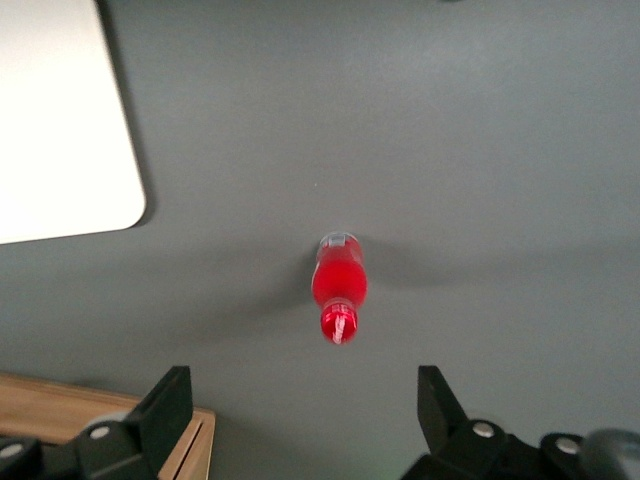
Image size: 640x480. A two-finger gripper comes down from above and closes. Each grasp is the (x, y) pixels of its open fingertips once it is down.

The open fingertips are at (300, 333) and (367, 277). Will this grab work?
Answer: Yes

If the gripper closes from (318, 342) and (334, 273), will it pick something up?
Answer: Yes

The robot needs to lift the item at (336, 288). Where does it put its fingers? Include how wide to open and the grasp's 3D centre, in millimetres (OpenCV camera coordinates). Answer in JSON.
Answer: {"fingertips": [[306, 303], [367, 298]], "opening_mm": 50, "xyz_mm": [10, 49, 310]}

